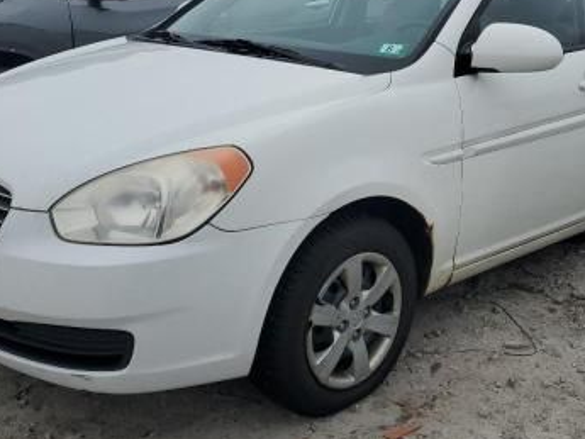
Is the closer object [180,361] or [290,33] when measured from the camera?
[180,361]

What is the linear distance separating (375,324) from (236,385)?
599 mm

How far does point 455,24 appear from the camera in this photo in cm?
338

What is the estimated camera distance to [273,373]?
2.90 m

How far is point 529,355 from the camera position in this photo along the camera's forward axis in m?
3.65

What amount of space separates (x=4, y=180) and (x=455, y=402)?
175 centimetres

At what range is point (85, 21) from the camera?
5.87 meters

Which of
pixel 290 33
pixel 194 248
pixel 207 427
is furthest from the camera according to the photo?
pixel 290 33

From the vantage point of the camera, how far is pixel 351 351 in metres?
3.11

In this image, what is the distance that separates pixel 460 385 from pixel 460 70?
1.20m

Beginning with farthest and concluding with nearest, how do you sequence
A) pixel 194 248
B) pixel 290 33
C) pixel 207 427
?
pixel 290 33
pixel 207 427
pixel 194 248

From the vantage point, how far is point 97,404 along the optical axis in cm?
324

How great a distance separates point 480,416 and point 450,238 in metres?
0.66

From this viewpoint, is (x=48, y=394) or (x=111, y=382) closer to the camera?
(x=111, y=382)

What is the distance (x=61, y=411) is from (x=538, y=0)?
2.55m

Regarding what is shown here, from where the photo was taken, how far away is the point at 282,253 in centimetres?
276

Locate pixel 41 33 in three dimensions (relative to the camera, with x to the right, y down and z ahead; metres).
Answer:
(-1.58, -1.18, 5.72)

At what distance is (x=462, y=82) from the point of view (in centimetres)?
335

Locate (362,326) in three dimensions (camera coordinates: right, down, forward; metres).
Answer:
(0.24, 0.37, 3.11)

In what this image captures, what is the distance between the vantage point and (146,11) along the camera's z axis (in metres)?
6.13

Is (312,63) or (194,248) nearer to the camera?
(194,248)

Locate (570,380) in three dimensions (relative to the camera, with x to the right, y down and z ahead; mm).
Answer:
(1082, 627, 3447)

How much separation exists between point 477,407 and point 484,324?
716 mm
